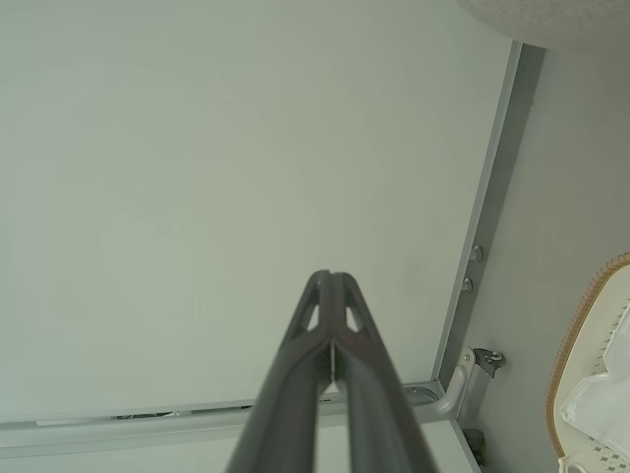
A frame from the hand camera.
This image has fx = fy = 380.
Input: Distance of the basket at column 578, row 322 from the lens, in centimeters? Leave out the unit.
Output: 41.5
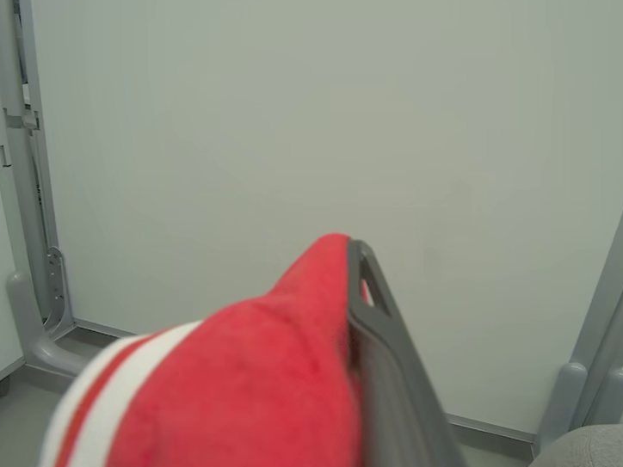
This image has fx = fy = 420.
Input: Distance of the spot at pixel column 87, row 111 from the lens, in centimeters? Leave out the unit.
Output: 74.7
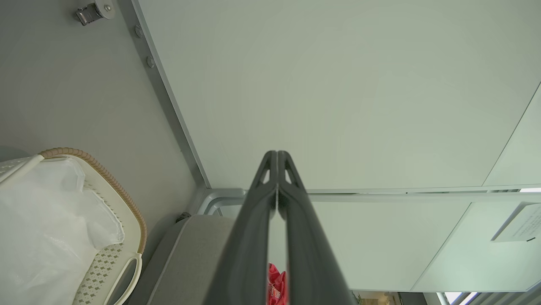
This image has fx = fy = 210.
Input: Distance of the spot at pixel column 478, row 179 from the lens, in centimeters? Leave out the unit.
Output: 72.5
